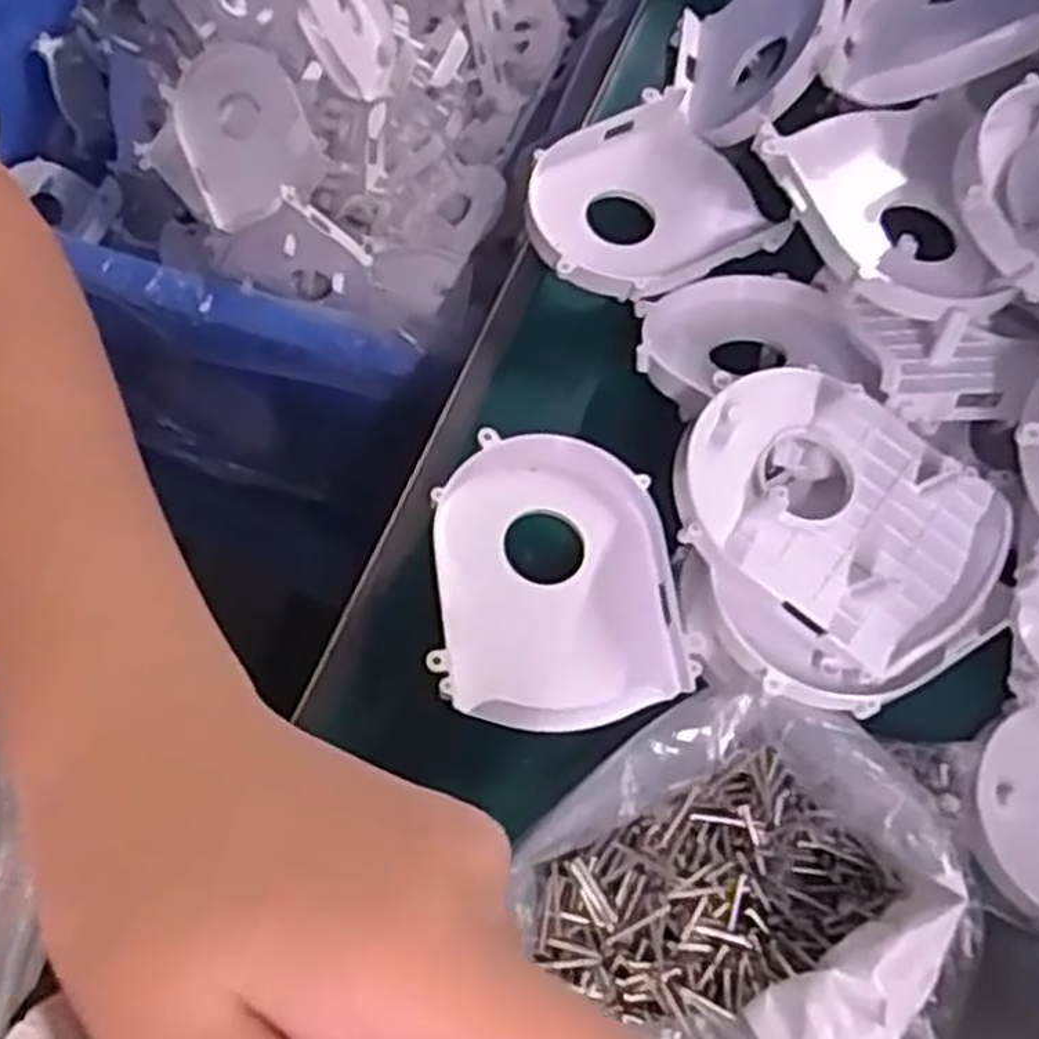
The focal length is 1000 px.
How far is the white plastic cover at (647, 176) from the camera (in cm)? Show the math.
Endpoints: (541, 258), (732, 165)
Actual size ≈ 7.2 cm
Size in pixels = sqrt((732 - 541)^2 + (258 - 165)^2) = 212 px
Depth = focal length * actual size / size in pixels = 1000 * 7.2 / 212 = 34.0 cm
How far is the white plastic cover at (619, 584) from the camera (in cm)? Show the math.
Endpoints: (560, 434), (560, 733)
Actual size ≈ 8.6 cm
Size in pixels = 733 - 434 = 299 px
Depth = focal length * actual size / size in pixels = 1000 * 8.6 / 299 = 28.8 cm
